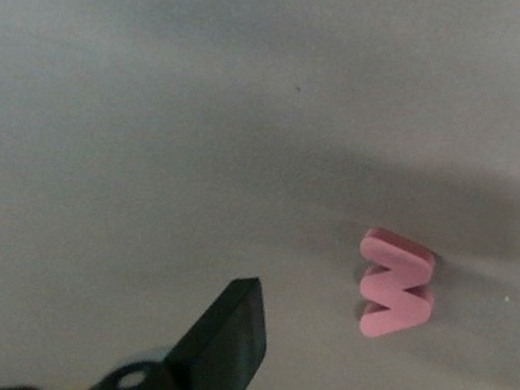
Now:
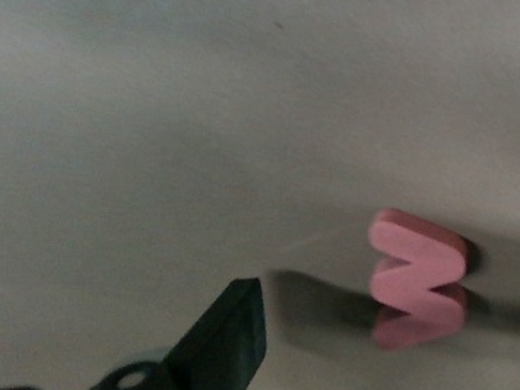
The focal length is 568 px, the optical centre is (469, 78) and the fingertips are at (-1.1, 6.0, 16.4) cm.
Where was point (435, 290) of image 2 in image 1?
[411, 295]
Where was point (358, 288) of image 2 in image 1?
[346, 291]
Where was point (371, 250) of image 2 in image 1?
[361, 258]
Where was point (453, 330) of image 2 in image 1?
[428, 338]
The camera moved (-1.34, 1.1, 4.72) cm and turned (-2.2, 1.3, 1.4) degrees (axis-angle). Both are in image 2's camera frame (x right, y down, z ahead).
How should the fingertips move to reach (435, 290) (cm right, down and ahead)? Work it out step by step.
Same point in image 1: (411, 295)
Lens distortion: small
Without the rotation = (411, 295) rotated by (2.2, -1.3, -1.4) degrees = (404, 272)
Shift in x = 404 - 435 = -31 px
Pixels from centre = 404 - 469 = -65 px
Depth = (focal length · move right - pixels from centre · move ahead) / shift = (568 · (-1.34) - (-65) · 4.72) / (-31) = (-761.12 - (-306.8)) / (-31) = -454.32 / (-31) = 14.7 cm
Right of the camera = (x - centre x) · depth / focal length = (435 - 469) · 14.7 / 568 = -0.9 cm
Down from the camera = (y - centre y) · depth / focal length = (290 - 78) · 14.7 / 568 = 5.5 cm
From the fingertips = (right, down, depth) - fingertips = (-0.9, 5.5, 14.7) - (-1.1, 6.0, 16.4) = (0.2, -0.5, -1.7) cm
Between the fingers? yes
